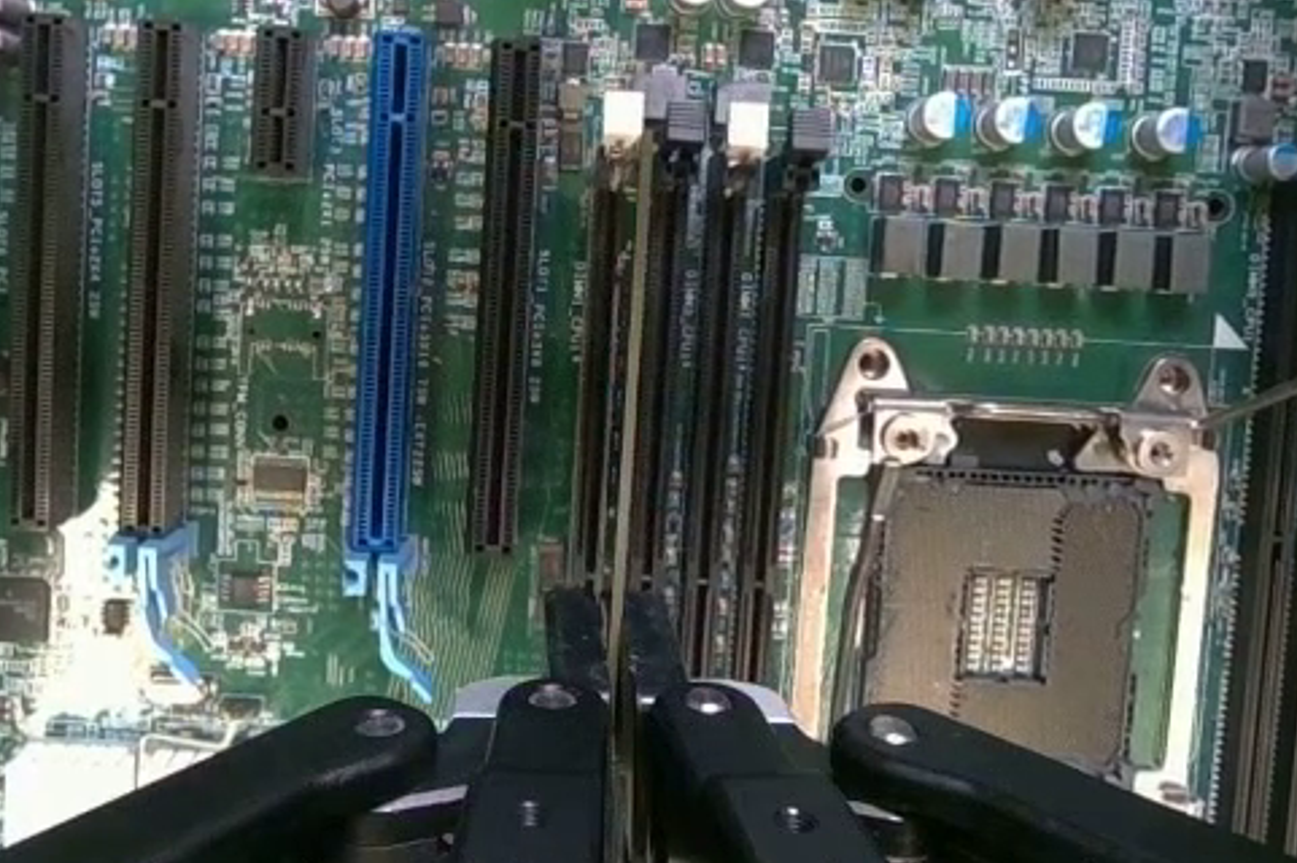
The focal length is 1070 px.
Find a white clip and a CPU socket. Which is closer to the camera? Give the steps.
White clip: at (626, 120), depth ≈ 17.2 cm
CPU socket: at (1004, 613), depth ≈ 19.4 cm
Compare the depths: 17.2 < 19.4
Answer: white clip
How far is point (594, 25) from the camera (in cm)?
18.9
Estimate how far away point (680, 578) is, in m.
0.193
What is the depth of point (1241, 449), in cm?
19.5
